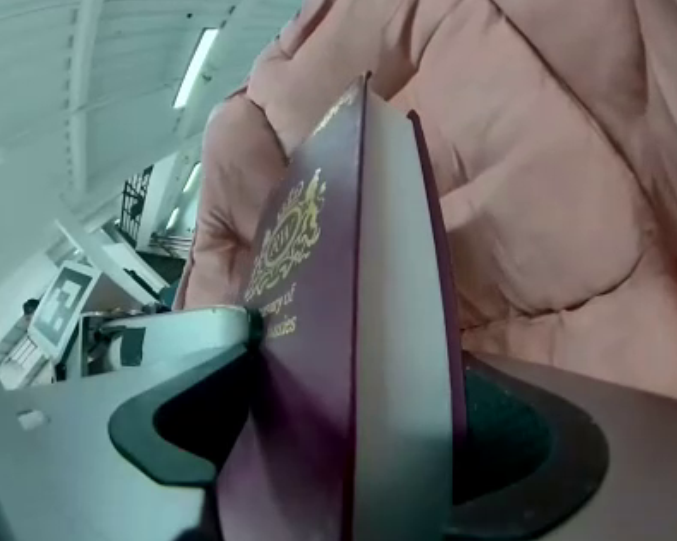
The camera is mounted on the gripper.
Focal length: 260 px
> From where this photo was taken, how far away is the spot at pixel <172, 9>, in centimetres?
Somewhere near 156.3 cm.
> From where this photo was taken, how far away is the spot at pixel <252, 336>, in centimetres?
Somewhere near 11.0 cm.
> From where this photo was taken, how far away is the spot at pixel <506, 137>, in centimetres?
Somewhere near 17.4 cm.
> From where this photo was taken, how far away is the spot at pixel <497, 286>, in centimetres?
Somewhere near 21.0 cm.
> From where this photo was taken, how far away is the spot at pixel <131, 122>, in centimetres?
Somewhere near 265.4 cm.
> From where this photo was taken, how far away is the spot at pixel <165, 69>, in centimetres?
Somewhere near 233.1 cm.
